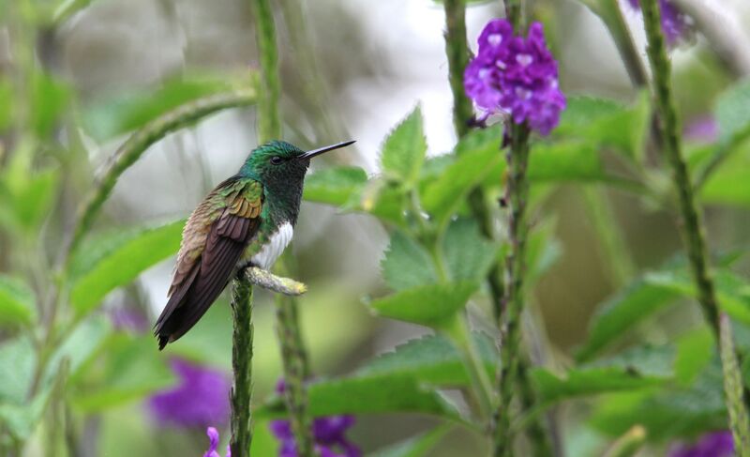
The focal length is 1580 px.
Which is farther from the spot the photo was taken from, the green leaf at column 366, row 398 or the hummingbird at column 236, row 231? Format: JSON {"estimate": "green leaf"}
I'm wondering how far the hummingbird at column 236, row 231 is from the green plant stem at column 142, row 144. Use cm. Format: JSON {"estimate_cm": 7.5}
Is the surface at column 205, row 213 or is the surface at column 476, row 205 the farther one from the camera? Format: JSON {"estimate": "surface at column 476, row 205"}
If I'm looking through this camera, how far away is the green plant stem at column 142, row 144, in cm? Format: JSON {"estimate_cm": 49.7}
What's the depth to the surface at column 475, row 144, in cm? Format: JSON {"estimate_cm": 51.6}
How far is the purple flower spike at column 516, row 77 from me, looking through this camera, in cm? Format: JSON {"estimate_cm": 49.3}
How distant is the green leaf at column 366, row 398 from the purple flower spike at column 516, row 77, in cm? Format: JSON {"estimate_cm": 12.8}
